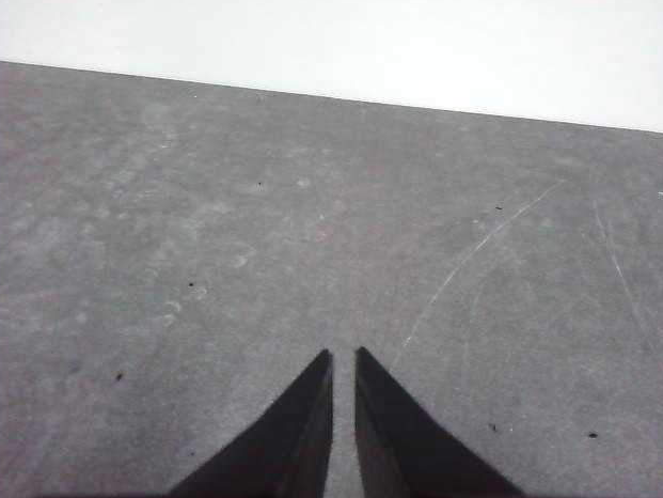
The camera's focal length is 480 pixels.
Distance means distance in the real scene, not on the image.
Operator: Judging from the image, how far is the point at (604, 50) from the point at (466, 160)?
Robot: 27.2 cm.
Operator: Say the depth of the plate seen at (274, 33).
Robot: Plate not visible.
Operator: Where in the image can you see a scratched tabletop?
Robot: (471, 258)
